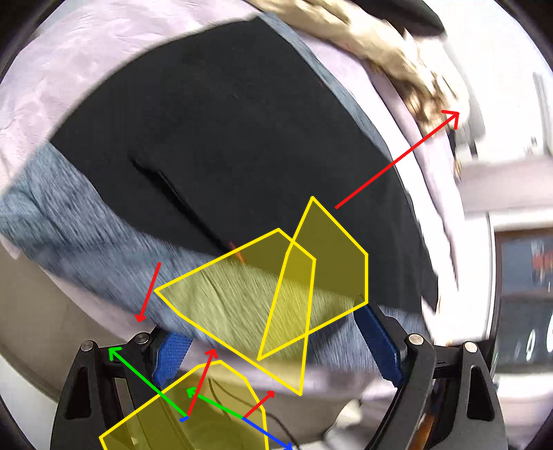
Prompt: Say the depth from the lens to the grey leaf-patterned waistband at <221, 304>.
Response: Somewhere near 10.5 cm.

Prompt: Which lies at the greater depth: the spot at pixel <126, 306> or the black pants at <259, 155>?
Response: That's the black pants at <259, 155>.

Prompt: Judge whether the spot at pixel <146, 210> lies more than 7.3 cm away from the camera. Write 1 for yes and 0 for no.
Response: 1

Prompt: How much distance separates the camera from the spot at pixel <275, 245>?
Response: About 14.0 cm from the camera.

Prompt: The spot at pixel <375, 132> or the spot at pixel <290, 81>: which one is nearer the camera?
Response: The spot at pixel <290, 81> sits closer.

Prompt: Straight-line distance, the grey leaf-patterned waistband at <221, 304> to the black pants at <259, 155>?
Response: Straight line: 10.2 cm.

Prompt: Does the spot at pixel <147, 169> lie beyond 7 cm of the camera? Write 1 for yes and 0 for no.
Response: 1

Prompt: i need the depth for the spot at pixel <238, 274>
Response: Somewhere near 11.9 cm.

